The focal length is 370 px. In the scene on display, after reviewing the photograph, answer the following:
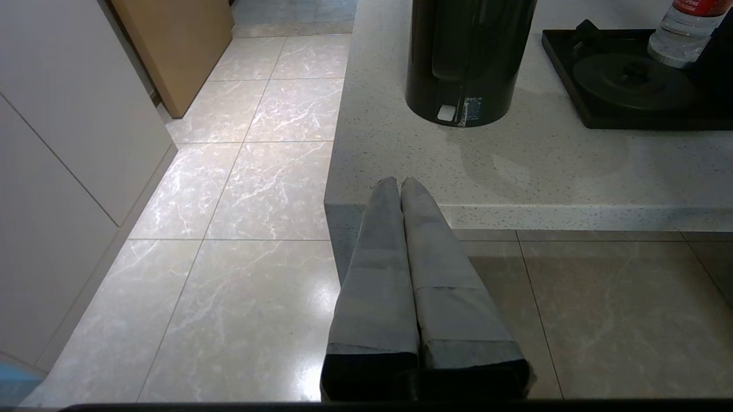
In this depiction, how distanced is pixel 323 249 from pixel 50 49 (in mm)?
1065

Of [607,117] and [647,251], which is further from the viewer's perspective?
[647,251]

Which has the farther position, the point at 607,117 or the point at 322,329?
the point at 322,329

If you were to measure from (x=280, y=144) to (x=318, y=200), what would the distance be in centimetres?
47.4

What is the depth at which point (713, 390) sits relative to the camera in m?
1.020

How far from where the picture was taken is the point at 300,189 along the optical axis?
5.379 ft

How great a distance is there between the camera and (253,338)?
1.169 meters

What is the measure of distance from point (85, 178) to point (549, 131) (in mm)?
1437

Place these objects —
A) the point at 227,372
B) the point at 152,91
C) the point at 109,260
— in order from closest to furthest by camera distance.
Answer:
the point at 227,372
the point at 109,260
the point at 152,91

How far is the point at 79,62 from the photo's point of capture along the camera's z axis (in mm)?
1240

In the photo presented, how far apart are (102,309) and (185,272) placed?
0.947 feet

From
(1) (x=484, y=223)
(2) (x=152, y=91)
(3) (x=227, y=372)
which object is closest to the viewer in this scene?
(1) (x=484, y=223)

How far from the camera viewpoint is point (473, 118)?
44.3cm

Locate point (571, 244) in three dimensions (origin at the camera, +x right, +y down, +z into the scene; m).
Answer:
(0.756, 0.127, 1.370)

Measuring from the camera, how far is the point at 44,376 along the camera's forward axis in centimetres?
113.1

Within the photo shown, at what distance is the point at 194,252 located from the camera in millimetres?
1413

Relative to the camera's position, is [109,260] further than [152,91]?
No

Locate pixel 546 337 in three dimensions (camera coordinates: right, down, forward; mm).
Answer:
(561, 400, 1156)

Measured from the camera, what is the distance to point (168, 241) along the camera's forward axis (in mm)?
1456

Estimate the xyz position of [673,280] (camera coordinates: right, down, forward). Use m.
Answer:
(1.042, 0.238, 1.252)

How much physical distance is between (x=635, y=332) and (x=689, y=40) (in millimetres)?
973

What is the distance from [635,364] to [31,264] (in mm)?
1796

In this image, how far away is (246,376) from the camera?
109.0cm
